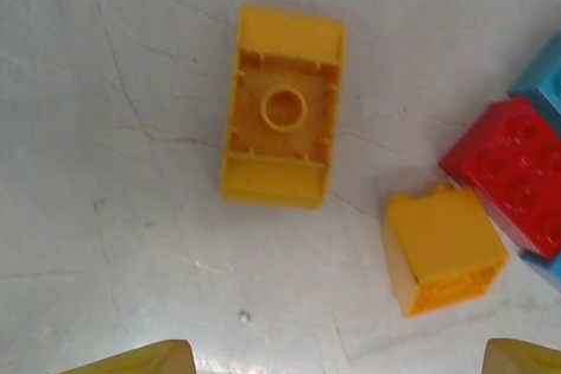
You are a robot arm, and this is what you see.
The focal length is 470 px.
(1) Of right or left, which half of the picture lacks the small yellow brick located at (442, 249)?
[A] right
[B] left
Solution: B
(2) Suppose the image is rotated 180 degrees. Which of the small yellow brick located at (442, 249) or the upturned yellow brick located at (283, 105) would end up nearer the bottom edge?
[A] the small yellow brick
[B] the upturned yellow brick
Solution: B
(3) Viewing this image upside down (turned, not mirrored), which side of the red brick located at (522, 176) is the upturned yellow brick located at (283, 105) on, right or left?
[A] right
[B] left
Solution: A
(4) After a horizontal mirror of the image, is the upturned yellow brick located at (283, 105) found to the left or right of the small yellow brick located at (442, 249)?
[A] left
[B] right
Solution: B
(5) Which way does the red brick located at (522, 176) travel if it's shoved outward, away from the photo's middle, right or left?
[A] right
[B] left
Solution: A
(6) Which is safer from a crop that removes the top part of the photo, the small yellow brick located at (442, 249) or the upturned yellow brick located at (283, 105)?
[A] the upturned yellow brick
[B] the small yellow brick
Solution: B
